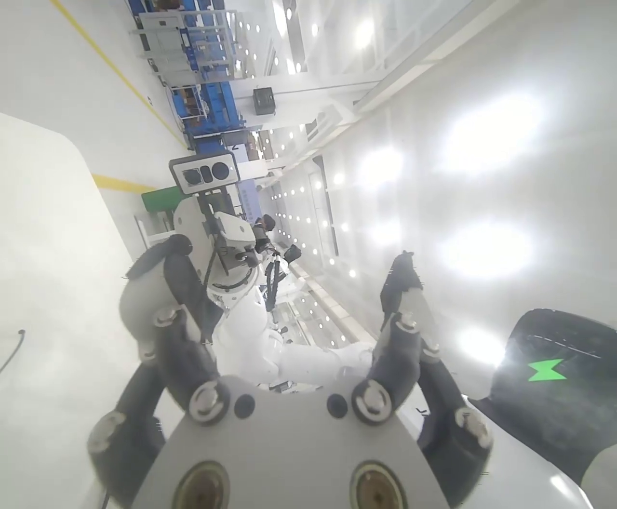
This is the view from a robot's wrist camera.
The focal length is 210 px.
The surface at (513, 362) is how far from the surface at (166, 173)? 4.18 meters
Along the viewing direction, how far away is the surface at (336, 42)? 4.63 meters
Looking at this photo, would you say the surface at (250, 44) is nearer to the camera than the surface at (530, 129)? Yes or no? no
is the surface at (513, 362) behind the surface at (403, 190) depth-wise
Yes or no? no
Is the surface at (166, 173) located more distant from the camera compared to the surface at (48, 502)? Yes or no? yes
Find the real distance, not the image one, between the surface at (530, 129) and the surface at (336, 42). 4.14 meters
